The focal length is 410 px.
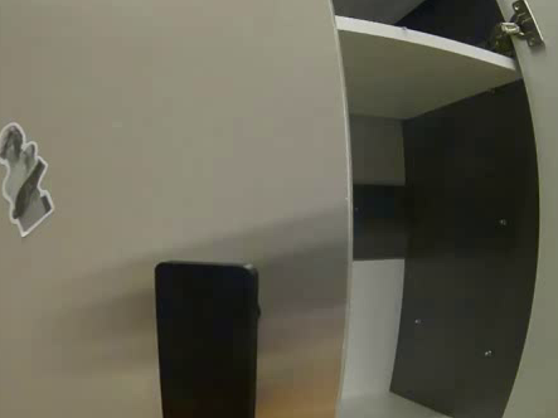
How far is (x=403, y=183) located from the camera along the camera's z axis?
57.9 cm

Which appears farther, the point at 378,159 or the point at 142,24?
the point at 378,159

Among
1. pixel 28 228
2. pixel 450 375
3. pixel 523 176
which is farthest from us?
pixel 450 375

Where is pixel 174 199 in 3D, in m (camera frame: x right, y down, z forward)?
(-0.051, -0.006, 0.193)

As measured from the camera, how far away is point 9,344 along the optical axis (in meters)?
0.183

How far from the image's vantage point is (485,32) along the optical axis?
354 millimetres

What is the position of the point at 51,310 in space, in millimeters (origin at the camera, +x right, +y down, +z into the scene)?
(-124, 62, 188)

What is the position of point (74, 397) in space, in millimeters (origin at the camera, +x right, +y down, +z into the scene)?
(-116, 124, 188)

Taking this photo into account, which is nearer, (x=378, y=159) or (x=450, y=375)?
(x=450, y=375)

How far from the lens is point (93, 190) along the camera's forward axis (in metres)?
0.192

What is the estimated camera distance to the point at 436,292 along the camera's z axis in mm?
483

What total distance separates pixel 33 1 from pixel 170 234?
0.197 m

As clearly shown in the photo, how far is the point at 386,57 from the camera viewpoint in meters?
0.336

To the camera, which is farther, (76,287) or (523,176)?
(523,176)

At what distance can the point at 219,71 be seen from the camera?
0.640 ft

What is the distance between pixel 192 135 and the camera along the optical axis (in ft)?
0.637

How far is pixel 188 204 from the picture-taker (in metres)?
0.193

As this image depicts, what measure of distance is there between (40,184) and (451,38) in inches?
18.15

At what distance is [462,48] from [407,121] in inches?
9.58

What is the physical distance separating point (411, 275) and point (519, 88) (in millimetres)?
326

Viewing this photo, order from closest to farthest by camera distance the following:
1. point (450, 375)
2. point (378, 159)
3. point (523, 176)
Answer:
point (523, 176) < point (450, 375) < point (378, 159)

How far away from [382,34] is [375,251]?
0.359 metres

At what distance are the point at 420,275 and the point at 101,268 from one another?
444 millimetres
